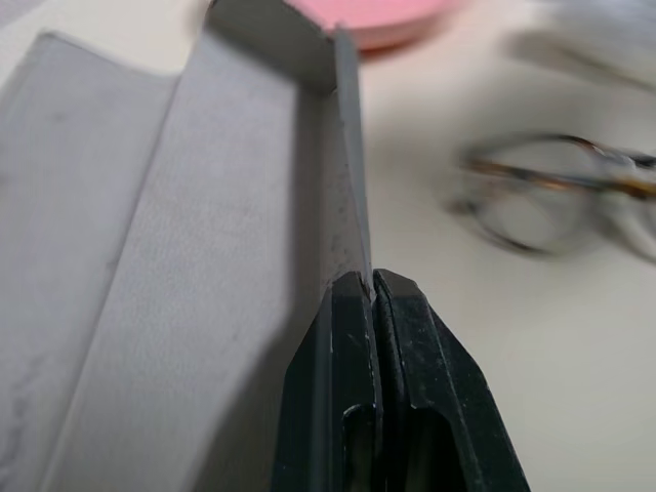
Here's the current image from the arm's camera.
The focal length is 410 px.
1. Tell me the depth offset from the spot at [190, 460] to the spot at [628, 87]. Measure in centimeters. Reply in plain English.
The spot at [628, 87] is farther by 14.0 cm.
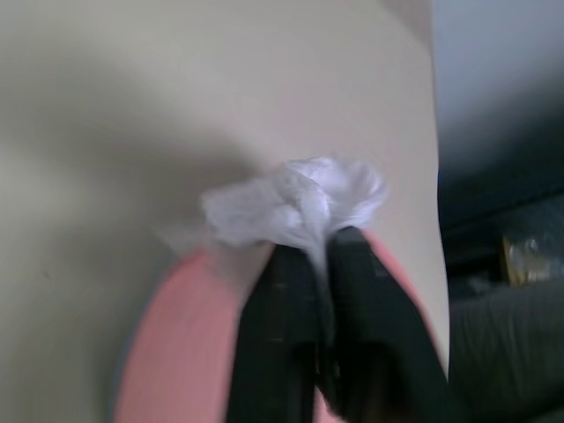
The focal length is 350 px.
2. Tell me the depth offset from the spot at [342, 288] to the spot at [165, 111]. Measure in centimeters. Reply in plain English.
The spot at [165, 111] is farther by 14.0 cm.
